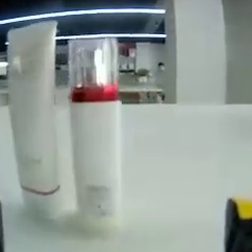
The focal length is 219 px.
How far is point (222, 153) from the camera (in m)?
0.36
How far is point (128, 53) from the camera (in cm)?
461.6
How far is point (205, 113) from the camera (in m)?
0.77
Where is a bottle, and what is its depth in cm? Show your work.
Pixel: (95, 148)
Edge pixels: (72, 134), (121, 132)
Size in pixels = √((121 − 72)² + (134 − 132)²) = 49 px
True size ≈ 3.8 cm
Distance = focal length × true size ÷ size in pixels = 219 × 3.8 ÷ 49 = 17.0 cm
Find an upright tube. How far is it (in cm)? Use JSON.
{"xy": [33, 117], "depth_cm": 17.4}
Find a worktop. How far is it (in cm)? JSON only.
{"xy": [197, 174], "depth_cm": 28.7}
